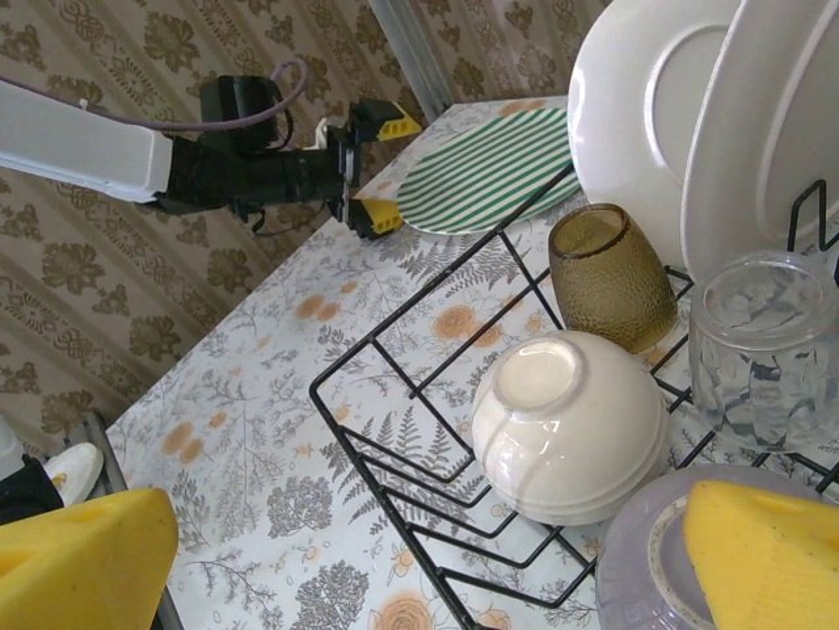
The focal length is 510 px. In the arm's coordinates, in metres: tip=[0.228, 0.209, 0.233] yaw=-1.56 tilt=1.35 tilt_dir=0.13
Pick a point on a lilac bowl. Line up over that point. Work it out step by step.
Lilac bowl: at (643, 571)
Spot straight below the gripper: below the picture
Error right in the picture ≈ 0.024 m
Error up in the picture ≈ 0.036 m
Picture right, in the arm's axes = (cos(yaw), sin(yaw)) = (cos(-1.56), sin(-1.56)) = (0.011, -1.000)
Picture up, in the arm's axes = (-sin(yaw), cos(yaw)) = (1.000, 0.011)
Move = error right * picture right + error up * picture up = 0.024 * (0.011, -1.000) + 0.036 * (1.000, 0.011) = (0.036, -0.024) m
Goal = tip + move = (0.228, 0.209) + (0.036, -0.024) = (0.264, 0.185) m
Distance to move = sqrt(0.036^2 + (-0.024)^2) = 0.043 m
Lined up before the move (within 0.02 m)? 0.043 >= 0.02, so no
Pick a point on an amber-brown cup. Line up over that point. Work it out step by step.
Amber-brown cup: at (610, 276)
Spot straight below the gripper: below the picture
Error right in the picture ≈ 0.060 m
Error up in the picture ≈ 0.193 m
Picture right, in the arm's axes = (cos(yaw), sin(yaw)) = (cos(-1.56), sin(-1.56)) = (0.011, -1.000)
Picture up, in the arm's axes = (-sin(yaw), cos(yaw)) = (1.000, 0.011)
Move = error right * picture right + error up * picture up = 0.060 * (0.011, -1.000) + 0.193 * (1.000, 0.011) = (0.194, -0.058) m
Goal = tip + move = (0.228, 0.209) + (0.194, -0.058) = (0.422, 0.151) m
Distance to move = sqrt(0.194^2 + (-0.058)^2) = 0.202 m
Lined up before the move (within 0.02 m)? 0.202 >= 0.02, so no
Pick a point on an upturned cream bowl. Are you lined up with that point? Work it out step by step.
Upturned cream bowl: at (570, 425)
Spot straight below the gripper: below the picture
Error right in the picture ≈ 0.013 m
Error up in the picture ≈ 0.110 m
Picture right, in the arm's axes = (cos(yaw), sin(yaw)) = (cos(-1.56), sin(-1.56)) = (0.011, -1.000)
Picture up, in the arm's axes = (-sin(yaw), cos(yaw)) = (1.000, 0.011)
Move = error right * picture right + error up * picture up = 0.013 * (0.011, -1.000) + 0.110 * (1.000, 0.011) = (0.110, -0.012) m
Goal = tip + move = (0.228, 0.209) + (0.110, -0.012) = (0.338, 0.197) m
Distance to move = sqrt(0.110^2 + (-0.012)^2) = 0.111 m
Lined up (within 0.02 m)? 0.111 >= 0.02, so no
